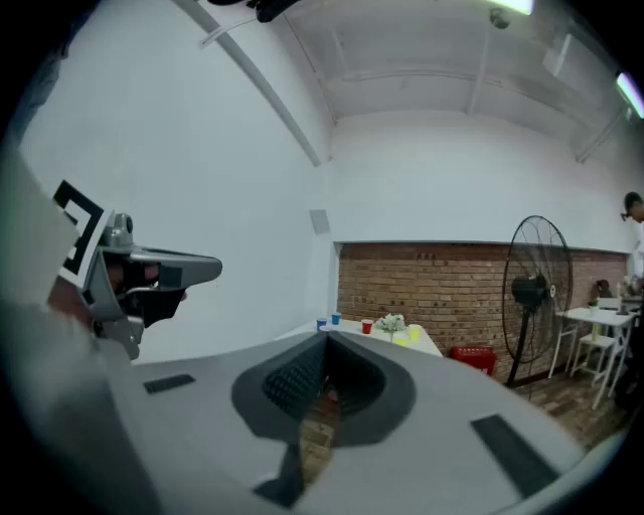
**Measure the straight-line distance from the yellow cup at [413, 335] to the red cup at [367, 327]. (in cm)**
27.3 centimetres.

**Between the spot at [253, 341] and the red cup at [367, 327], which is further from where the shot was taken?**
The red cup at [367, 327].

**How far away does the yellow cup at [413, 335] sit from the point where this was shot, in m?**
0.754 metres.

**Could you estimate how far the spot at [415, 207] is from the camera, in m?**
1.135 metres.

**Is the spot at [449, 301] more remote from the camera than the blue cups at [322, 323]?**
Yes.

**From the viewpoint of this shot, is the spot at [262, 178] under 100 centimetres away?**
Yes.

